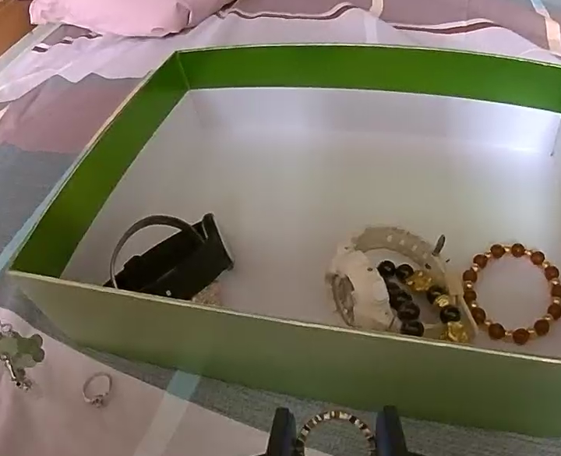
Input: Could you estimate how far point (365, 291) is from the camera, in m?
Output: 0.205 m.
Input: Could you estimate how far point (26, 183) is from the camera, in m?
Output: 0.400 m.
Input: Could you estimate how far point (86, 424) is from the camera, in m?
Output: 0.230 m.
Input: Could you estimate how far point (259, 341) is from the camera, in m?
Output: 0.180 m.
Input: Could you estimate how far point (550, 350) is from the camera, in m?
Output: 0.202 m.
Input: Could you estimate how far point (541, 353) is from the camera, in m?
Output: 0.203 m.
